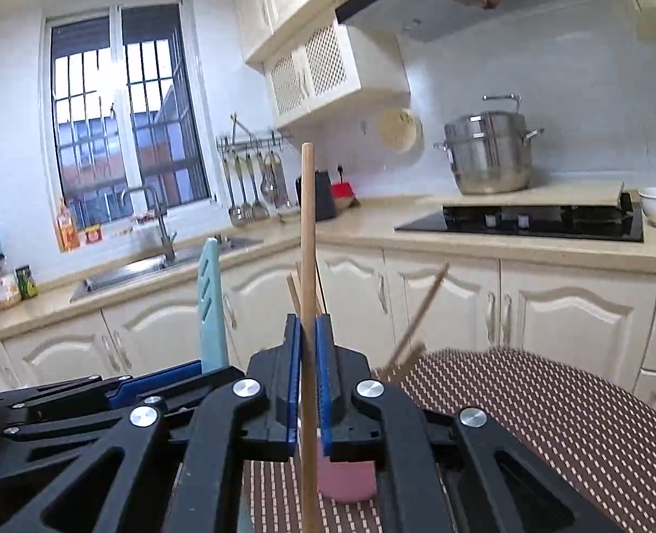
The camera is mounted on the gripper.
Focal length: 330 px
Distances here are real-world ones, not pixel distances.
(1) What's the straight distance from point (x=358, y=164) over to point (x=520, y=329)? A rough figure will do. Tell me briefly.
Solution: Point (x=358, y=164) and point (x=520, y=329) sit about 4 ft from each other.
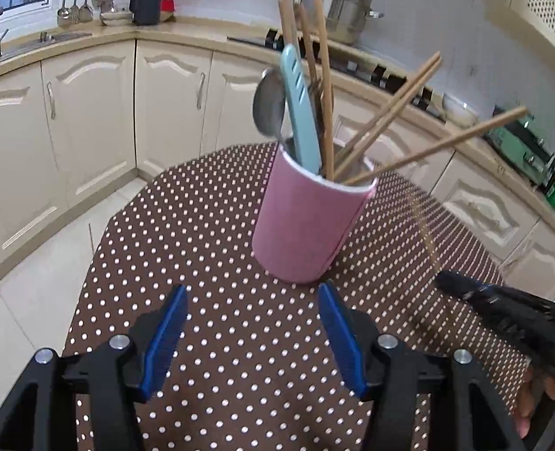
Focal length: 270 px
(2) What's the straight distance from point (x=68, y=91) over to point (x=335, y=176)? A rough figure will do. Tell me briefly.
Solution: Point (x=68, y=91) and point (x=335, y=176) sit about 3 ft from each other.
